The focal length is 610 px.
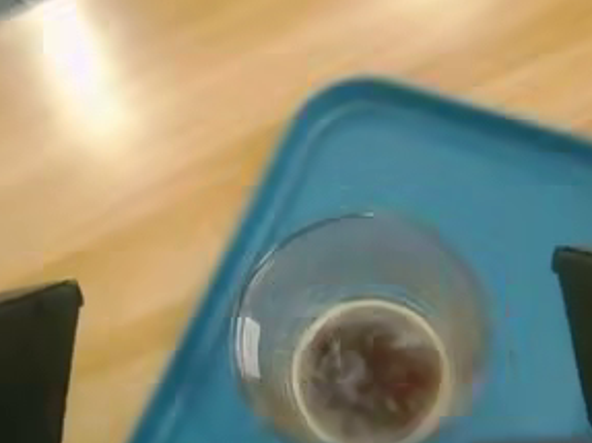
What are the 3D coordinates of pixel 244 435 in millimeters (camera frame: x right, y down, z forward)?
(-22, 88, 244)

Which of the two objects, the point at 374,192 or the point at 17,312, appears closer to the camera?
the point at 17,312

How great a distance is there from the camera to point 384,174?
0.28m

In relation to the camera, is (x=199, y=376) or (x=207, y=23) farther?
(x=207, y=23)

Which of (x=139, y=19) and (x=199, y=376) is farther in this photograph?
(x=139, y=19)

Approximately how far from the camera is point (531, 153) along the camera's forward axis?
26.8 centimetres

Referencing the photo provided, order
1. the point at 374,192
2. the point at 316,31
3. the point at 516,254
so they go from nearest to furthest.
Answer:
the point at 516,254
the point at 374,192
the point at 316,31

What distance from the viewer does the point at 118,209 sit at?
0.30 metres

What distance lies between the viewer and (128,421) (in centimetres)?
25.7

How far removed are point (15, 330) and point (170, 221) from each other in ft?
0.65

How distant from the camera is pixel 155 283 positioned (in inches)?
11.02

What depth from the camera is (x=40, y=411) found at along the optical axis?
0.320 feet

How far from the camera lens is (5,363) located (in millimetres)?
91

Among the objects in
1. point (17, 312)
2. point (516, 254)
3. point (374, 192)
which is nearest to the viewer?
point (17, 312)

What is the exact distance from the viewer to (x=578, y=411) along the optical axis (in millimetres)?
223

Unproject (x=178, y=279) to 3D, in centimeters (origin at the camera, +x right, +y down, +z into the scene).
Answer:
(-5.3, 2.6, 27.9)

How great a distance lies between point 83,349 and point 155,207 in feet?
0.24

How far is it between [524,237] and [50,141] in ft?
0.76

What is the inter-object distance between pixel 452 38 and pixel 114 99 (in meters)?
0.17

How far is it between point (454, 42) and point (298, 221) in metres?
0.11

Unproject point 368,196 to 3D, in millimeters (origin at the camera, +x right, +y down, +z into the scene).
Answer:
(32, -11, 276)

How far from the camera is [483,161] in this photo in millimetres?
271

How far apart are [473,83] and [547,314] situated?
0.365ft
